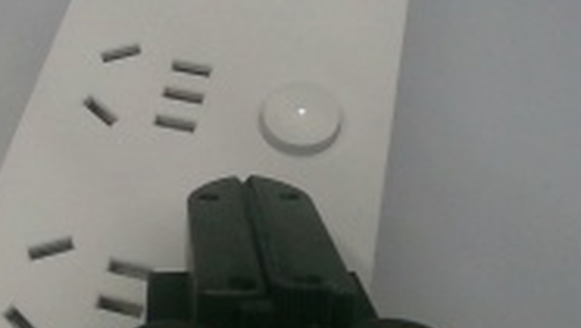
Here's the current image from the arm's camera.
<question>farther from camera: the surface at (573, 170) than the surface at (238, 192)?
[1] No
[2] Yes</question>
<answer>[2]</answer>
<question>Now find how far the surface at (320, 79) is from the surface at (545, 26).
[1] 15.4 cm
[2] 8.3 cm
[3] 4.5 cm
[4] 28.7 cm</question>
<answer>[2]</answer>
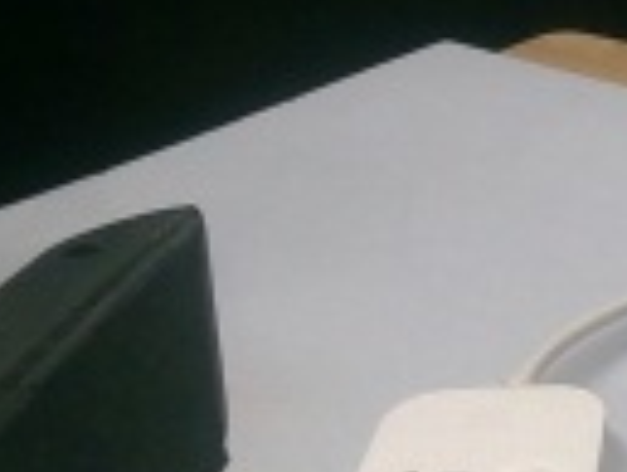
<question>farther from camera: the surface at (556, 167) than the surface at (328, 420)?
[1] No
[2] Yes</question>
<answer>[2]</answer>
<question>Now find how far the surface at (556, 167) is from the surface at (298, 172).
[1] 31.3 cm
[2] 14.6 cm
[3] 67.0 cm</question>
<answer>[2]</answer>
